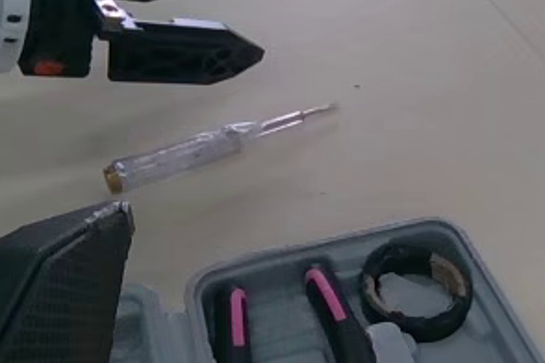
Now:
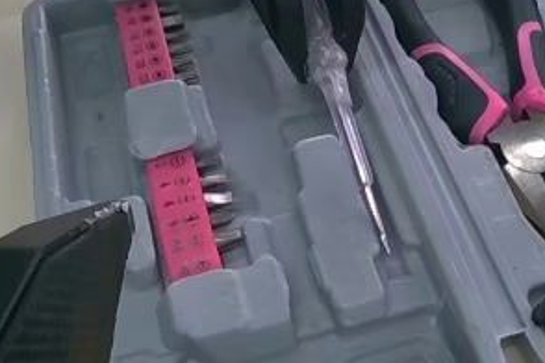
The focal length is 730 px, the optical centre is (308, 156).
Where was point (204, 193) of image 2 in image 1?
out of view
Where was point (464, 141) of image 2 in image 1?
out of view
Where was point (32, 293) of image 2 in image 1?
on the gripper
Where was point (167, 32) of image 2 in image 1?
out of view
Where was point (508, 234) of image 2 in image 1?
out of view
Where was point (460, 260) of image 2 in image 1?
out of view
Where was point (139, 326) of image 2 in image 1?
out of view
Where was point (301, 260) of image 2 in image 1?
out of view
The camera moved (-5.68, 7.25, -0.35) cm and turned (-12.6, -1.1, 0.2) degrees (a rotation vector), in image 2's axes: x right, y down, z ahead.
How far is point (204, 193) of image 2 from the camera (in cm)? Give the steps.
In image 1: out of view, so can't triangulate
Depth by eye ≈ 23.4 cm
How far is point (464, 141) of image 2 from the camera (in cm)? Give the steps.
In image 1: out of view, so can't triangulate
Depth by eye ≈ 24.5 cm
